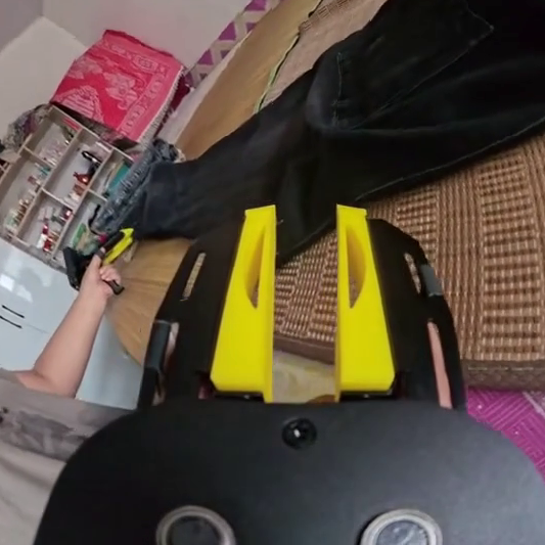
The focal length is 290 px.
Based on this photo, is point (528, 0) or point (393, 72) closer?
point (528, 0)

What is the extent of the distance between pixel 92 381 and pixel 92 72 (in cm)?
337.4

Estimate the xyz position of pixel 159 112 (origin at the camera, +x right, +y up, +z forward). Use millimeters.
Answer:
(-1365, 1764, 2916)

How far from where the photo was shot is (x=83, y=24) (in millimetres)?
2472

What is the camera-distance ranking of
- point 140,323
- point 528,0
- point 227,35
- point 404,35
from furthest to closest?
point 227,35, point 140,323, point 404,35, point 528,0

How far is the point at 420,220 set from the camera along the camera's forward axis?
0.883ft

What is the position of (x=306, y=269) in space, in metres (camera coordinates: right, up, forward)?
(0.043, 0.004, 0.375)

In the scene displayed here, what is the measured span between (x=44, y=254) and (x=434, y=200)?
371.1cm

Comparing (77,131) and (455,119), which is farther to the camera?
(77,131)

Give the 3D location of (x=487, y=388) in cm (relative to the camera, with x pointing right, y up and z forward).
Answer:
(15.6, -9.5, 17.6)

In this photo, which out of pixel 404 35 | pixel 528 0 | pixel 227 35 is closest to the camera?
pixel 528 0

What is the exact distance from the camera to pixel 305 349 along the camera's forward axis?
336 millimetres

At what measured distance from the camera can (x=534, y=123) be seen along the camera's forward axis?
0.557ft

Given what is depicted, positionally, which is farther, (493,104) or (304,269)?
(304,269)

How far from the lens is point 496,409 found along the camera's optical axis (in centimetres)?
16.6

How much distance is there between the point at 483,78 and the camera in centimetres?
19.9

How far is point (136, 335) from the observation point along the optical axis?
67.6 cm

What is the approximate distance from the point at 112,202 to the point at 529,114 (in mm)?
1454

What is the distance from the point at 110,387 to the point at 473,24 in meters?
3.477

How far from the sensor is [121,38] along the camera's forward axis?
8.562ft

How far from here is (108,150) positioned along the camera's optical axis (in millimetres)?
3045

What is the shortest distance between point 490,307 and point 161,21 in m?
3.846

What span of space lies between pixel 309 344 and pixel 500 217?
0.236 meters
